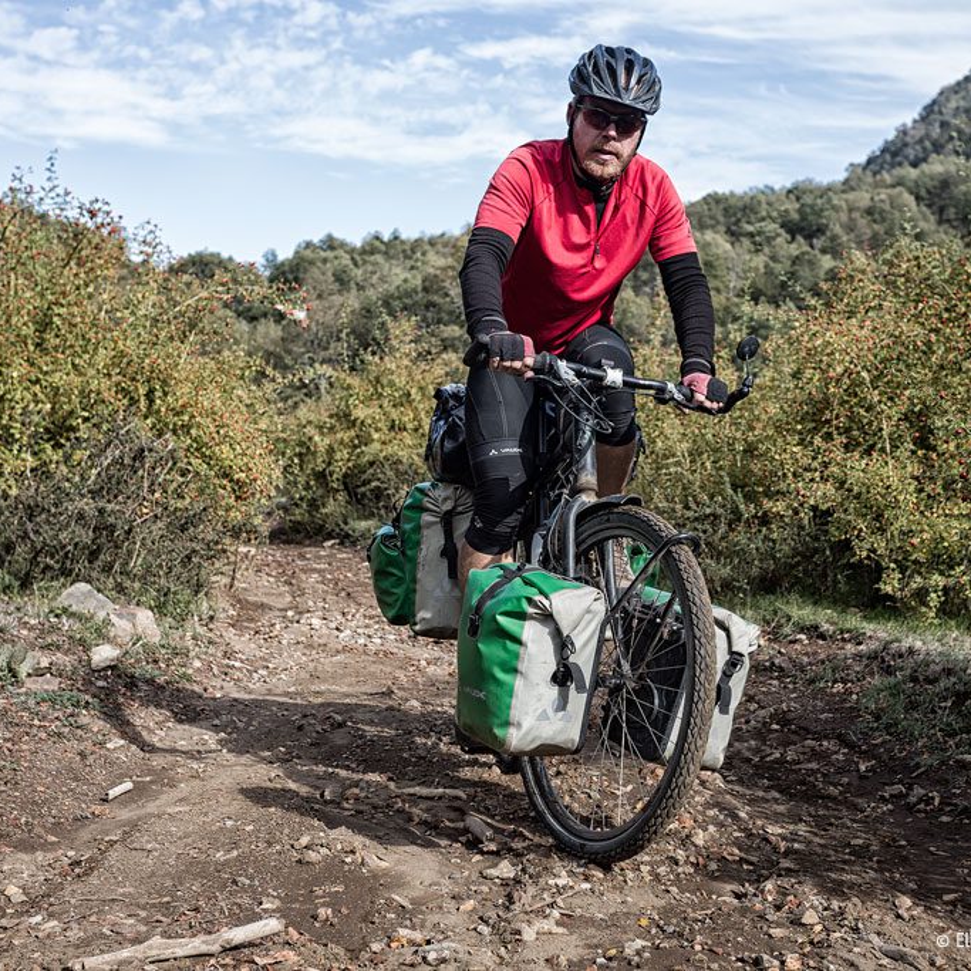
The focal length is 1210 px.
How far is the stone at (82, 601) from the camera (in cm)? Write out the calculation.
Opposite edges: (62, 591), (112, 613)
Real size ~ 31.6 cm
Size in pixels = sqrt((112 - 62)**2 + (613 - 591)**2) = 55 px
Distance = focal length * real size / size in pixels = 1210 * 31.6 / 55 = 695.2 cm
